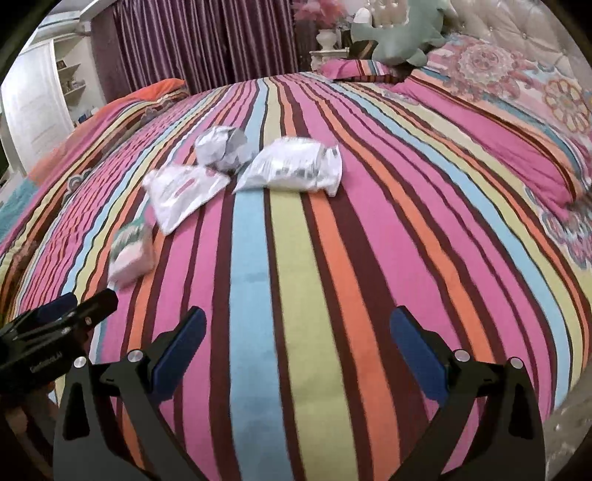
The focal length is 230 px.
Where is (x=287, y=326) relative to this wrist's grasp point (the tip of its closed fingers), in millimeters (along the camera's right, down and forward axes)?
(-9, 16, 10)

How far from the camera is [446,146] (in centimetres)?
28.9

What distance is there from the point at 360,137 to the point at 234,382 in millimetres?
344

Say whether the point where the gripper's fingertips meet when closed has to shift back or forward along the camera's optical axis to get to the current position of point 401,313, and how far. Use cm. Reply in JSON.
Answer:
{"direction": "back", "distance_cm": 3.3}

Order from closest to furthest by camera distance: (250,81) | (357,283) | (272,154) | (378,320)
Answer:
(378,320)
(357,283)
(272,154)
(250,81)

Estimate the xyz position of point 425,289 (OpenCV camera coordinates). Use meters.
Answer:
(0.090, 0.033, 0.143)

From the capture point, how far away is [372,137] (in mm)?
312

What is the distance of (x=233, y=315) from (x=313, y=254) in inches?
2.97

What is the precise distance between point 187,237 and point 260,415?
0.559 ft

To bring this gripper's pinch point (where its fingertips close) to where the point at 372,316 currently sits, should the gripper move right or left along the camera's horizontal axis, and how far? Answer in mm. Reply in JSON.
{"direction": "right", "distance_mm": 46}

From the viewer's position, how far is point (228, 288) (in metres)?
0.16

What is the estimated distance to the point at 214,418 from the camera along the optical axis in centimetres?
10.0

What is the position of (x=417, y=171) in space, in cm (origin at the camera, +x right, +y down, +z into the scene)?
(14.1, -8.7, 23.7)

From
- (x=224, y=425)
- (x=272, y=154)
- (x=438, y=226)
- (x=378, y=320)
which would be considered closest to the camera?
(x=224, y=425)

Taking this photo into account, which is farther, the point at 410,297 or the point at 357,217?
the point at 357,217

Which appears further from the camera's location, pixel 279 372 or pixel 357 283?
pixel 357 283

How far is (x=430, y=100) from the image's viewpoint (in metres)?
0.44

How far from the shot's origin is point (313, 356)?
12.4cm

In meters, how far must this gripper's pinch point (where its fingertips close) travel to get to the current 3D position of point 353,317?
0.04

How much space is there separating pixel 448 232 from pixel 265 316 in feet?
0.56

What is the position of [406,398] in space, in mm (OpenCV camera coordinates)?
(61, 89, 98)

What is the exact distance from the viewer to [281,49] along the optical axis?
180.5 cm

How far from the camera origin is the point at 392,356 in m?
0.12

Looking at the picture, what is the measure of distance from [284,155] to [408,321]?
194 mm

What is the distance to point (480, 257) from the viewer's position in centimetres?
15.1

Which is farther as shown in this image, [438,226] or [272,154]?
[272,154]

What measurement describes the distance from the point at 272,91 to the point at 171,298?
2.451 feet
